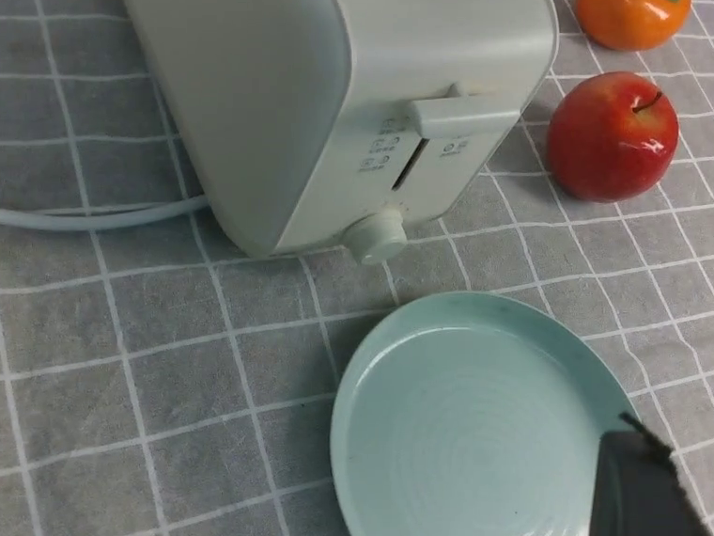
Query: Measuring sideways from the red apple, which edge of the frame, right or left, could a ruler reach only in the longest distance? Return JSON.
Result: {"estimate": "left"}
Query: In a list sorted by decreasing x-coordinate, would an object exactly at the image centre come before or after the red apple? Return JSON.
Result: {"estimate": "after"}
